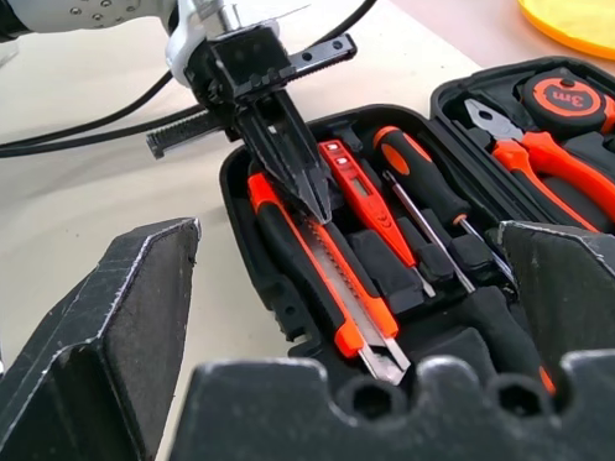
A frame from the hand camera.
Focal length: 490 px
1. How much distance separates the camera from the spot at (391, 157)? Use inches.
It's roughly 11.9 inches from the lens.
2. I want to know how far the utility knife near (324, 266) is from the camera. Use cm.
Maybe 24.2 centimeters.
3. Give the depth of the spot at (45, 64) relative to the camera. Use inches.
Around 16.5 inches.
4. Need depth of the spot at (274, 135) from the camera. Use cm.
Around 25.3 centimeters.
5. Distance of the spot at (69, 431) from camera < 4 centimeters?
no
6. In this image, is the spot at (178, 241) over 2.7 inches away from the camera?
yes
